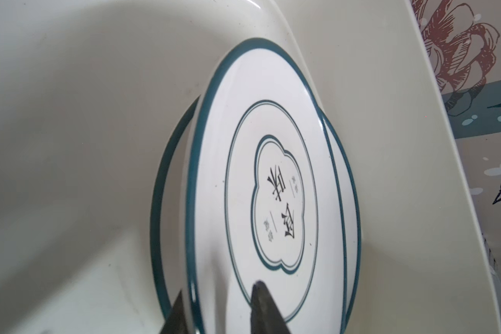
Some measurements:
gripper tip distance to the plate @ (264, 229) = 5 centimetres
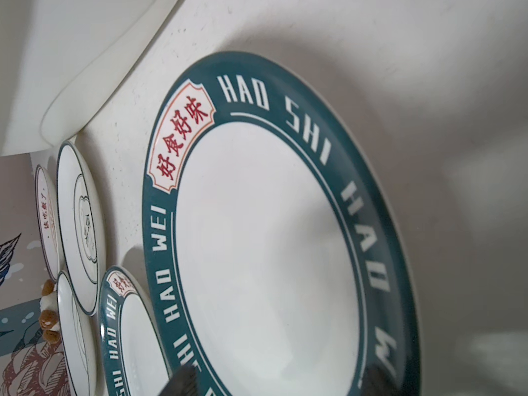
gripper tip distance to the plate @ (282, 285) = 5 centimetres
